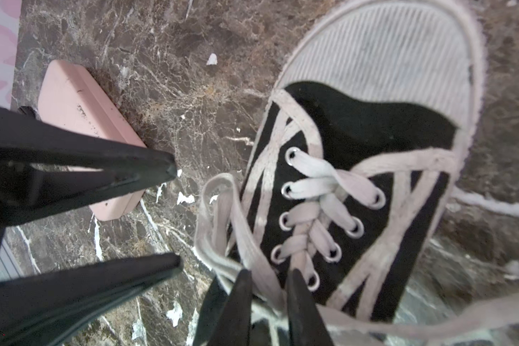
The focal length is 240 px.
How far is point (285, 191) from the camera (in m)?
0.117
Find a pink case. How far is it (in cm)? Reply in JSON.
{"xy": [76, 107], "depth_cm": 22.4}
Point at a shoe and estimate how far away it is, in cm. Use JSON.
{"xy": [363, 143], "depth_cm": 10.4}
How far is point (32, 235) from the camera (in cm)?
36.2
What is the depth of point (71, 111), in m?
0.227
